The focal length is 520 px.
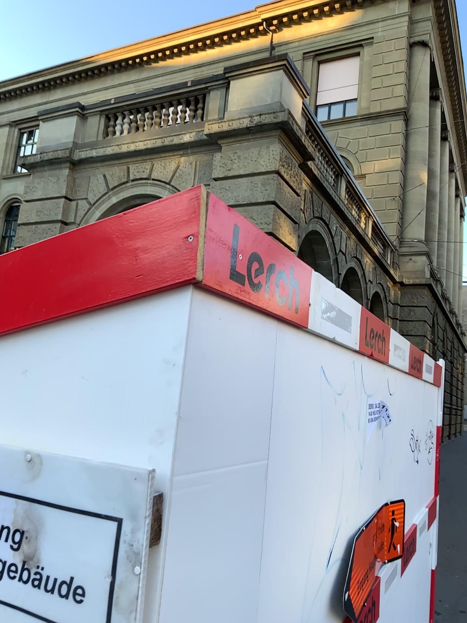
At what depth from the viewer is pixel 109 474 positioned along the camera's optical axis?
0.74m

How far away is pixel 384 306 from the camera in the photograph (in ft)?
6.23

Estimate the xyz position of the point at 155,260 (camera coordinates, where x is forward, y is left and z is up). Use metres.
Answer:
(0.80, 0.12, 0.07)

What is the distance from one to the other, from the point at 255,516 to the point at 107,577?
0.37 metres

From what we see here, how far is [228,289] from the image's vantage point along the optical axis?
878 millimetres

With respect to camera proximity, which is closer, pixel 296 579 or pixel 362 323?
pixel 296 579

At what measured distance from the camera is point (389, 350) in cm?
216

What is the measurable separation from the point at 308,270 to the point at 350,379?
0.54 metres

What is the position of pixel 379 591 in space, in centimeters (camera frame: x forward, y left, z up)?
(264, -75, -146)

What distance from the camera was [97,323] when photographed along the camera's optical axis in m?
0.86

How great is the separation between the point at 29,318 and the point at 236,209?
84 cm

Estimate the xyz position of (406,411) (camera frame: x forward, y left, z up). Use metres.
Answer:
(2.50, -0.84, -0.51)

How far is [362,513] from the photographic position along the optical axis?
180 cm

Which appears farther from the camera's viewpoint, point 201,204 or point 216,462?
point 216,462

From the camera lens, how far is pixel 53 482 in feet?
2.57

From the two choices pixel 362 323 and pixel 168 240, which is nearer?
pixel 168 240

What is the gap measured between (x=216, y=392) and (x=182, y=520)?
0.68 ft

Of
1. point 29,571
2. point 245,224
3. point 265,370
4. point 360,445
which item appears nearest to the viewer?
point 29,571

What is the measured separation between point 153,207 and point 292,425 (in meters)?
0.62

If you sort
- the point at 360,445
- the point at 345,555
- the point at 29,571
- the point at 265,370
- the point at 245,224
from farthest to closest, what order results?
the point at 360,445, the point at 345,555, the point at 265,370, the point at 245,224, the point at 29,571

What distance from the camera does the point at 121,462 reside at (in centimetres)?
75

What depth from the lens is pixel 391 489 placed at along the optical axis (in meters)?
2.31

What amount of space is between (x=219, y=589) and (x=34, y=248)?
674mm
